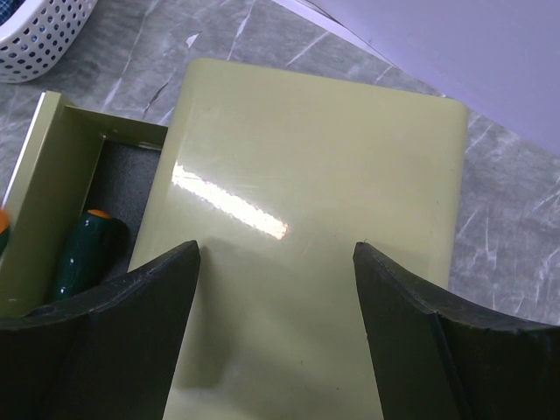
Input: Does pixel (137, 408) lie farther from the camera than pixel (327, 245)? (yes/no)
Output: no
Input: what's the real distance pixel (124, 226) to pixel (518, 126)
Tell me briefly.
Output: Straight line: 42.1 cm.
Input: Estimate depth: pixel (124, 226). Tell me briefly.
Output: Depth: 26.1 cm.
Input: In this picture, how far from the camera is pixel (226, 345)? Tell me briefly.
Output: I'd say 14.7 cm.
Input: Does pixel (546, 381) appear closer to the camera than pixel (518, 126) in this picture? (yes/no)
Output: yes
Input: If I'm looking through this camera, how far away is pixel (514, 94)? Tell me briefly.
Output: Depth: 39.3 cm.
